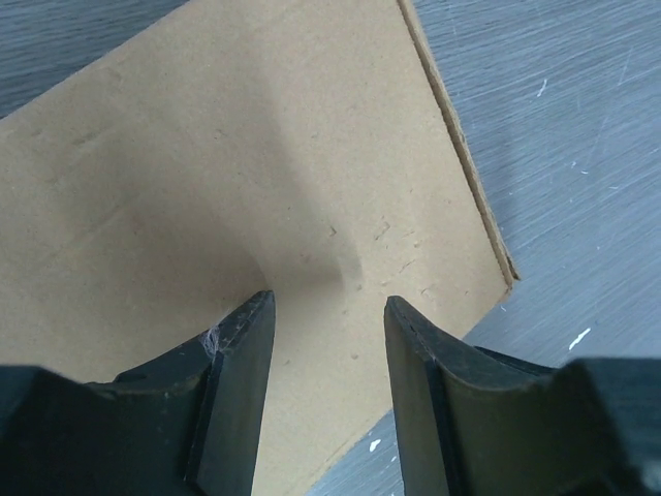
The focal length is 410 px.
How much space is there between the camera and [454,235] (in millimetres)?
180

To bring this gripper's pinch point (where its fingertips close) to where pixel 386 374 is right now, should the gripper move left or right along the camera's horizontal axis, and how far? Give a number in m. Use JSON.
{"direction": "right", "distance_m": 0.028}

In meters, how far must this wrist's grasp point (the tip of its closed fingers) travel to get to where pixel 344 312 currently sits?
0.02

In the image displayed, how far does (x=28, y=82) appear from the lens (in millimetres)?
143

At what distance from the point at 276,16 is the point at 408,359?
10.8 centimetres

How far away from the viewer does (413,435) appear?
9.5 centimetres

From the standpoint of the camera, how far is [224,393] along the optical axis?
8.3cm

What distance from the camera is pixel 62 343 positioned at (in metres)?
0.12

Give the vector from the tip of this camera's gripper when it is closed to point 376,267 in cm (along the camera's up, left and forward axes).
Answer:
(1.0, -2.1, 1.5)

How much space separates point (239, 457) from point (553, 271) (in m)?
0.31

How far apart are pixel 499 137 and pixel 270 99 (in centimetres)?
18.5

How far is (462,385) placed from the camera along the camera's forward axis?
0.206 ft

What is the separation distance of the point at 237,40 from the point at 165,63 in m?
0.02

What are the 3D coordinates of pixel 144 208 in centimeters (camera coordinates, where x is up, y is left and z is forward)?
(1.2, 5.5, 11.9)

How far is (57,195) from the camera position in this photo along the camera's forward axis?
0.11 m

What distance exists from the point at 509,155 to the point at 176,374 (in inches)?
10.21

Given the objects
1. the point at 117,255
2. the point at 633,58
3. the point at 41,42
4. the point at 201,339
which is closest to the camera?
the point at 201,339

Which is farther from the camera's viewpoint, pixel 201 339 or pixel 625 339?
pixel 625 339

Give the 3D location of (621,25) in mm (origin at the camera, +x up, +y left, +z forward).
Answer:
(158, -205, 282)

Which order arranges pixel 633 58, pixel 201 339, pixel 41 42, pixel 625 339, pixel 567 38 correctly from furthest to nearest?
pixel 625 339
pixel 633 58
pixel 567 38
pixel 41 42
pixel 201 339

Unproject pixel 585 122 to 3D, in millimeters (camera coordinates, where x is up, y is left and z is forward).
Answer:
(94, -187, 295)

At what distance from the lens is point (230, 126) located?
12.5cm

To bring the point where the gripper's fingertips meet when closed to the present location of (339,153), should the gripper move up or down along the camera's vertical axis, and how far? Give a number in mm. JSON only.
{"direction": "up", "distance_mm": 51}

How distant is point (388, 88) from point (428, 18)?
0.10 meters

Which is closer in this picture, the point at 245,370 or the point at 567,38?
the point at 245,370

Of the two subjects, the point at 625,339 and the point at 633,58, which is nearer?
the point at 633,58

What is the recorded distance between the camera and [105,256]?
0.387ft
